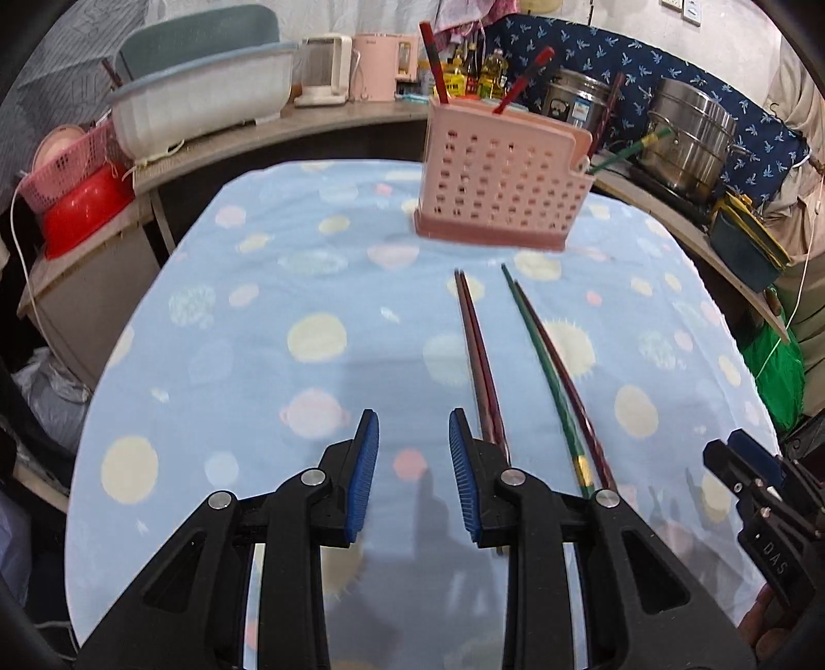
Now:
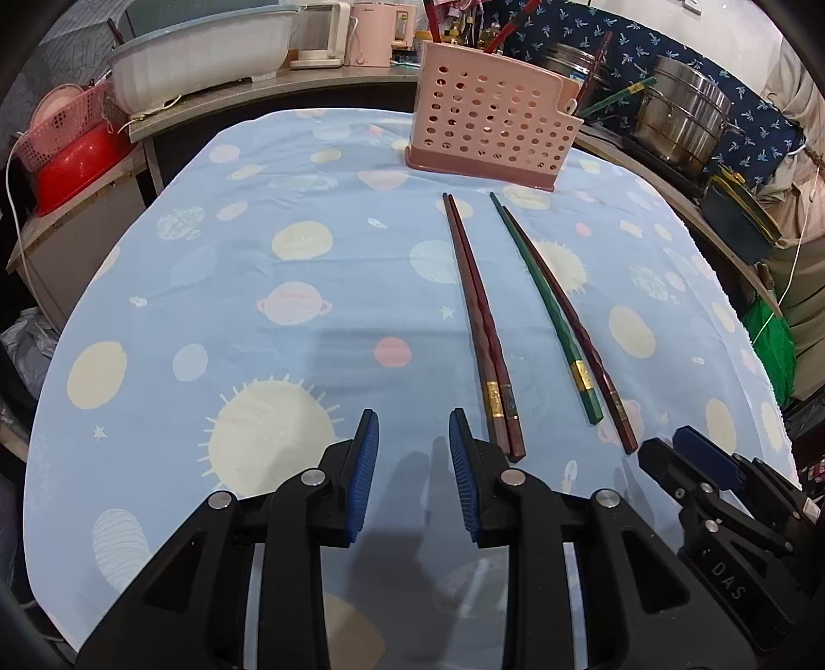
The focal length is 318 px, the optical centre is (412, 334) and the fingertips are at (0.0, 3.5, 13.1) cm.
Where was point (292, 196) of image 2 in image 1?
[303, 280]
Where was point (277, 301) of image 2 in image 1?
[299, 411]
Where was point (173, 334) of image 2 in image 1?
[200, 438]
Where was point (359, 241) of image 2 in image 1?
[373, 337]
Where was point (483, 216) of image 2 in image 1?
[495, 297]
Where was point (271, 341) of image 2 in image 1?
[295, 452]
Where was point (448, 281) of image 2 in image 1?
[461, 382]
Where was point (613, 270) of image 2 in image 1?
[622, 342]
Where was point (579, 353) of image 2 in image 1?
[582, 447]
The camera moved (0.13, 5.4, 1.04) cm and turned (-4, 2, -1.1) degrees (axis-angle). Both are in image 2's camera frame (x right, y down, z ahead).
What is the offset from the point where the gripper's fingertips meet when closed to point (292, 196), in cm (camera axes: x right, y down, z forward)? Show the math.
Match in image 1: (303, 280)
Lens distortion: too large to triangulate
Depth by eye ≈ 25.3 cm
Right of the camera ≈ -10.9 cm
Down from the camera ≈ -12.5 cm
Offset = (right, down, depth) - fingertips = (-10.9, -12.5, 25.3) - (0.0, 3.5, 13.1) = (-10.9, -16.0, 12.2) cm
If I closed now, would that point be between the fingertips? no
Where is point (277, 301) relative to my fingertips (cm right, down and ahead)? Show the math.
Match in image 1: (299, 411)
Lens distortion: too large to triangulate
Depth by eye ≈ 18.1 cm
Right of the camera ≈ -8.3 cm
Down from the camera ≈ -2.0 cm
Offset = (right, down, depth) - fingertips = (-8.3, -2.0, 18.1) - (0.0, 3.5, 13.1) = (-8.3, -5.5, 5.0) cm
If I closed now, would that point be between the fingertips? no
